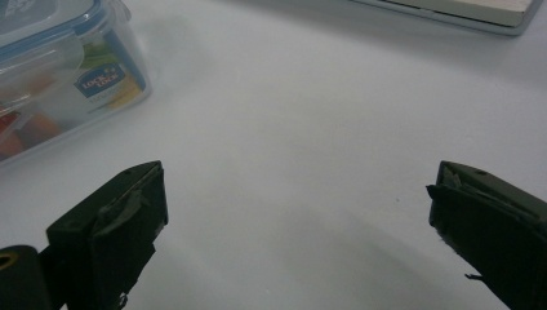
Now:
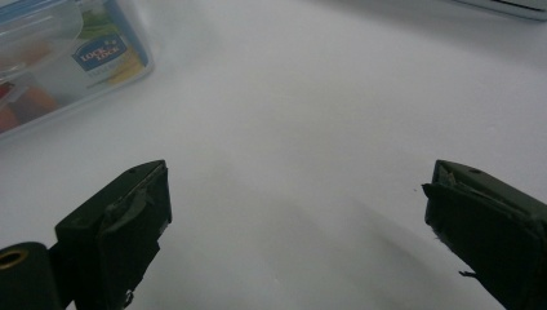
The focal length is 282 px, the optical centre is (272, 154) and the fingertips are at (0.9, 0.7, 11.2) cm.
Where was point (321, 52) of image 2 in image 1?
[310, 71]
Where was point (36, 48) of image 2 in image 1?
[41, 79]
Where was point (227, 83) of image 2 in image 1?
[221, 103]
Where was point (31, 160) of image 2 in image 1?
[35, 183]
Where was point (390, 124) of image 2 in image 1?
[376, 137]
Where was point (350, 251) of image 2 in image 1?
[342, 259]
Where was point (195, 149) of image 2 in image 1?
[194, 163]
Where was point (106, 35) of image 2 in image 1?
[105, 64]
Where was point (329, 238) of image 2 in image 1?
[322, 246]
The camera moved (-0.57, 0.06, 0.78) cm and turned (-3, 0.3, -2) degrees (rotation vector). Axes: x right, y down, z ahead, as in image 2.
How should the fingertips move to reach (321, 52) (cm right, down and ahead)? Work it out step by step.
Match in image 1: (310, 71)
Lens distortion: small
Without the rotation = (310, 71) rotated by (3, -0.3, 2) degrees = (312, 56)
Disparity in x = 312 - 321 = -9 px, too small to triangulate
Estimated depth ≈ 18.8 cm
Right of the camera = (x - centre x) × depth / focal length = (321 - 272) × 18.8 / 282 = 3.3 cm
Down from the camera = (y - centre y) × depth / focal length = (52 - 154) × 18.8 / 282 = -6.8 cm
Offset = (right, down, depth) - fingertips = (3.3, -6.8, 18.8) - (0.9, 0.7, 11.2) = (2.4, -7.5, 7.6) cm
Between the fingers? no
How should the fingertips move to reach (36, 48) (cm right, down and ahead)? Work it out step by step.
Match in image 1: (41, 79)
Lens distortion: small
Without the rotation = (41, 79) rotated by (3, -0.3, 2) degrees = (38, 54)
Disparity in y = 54 - 48 = 6 px, too small to triangulate
Estimated depth ≈ 15.2 cm
Right of the camera ≈ -12.9 cm
Down from the camera ≈ -5.8 cm
Offset = (right, down, depth) - fingertips = (-12.9, -5.8, 15.2) - (0.9, 0.7, 11.2) = (-13.8, -6.5, 4.0) cm
Between the fingers? no
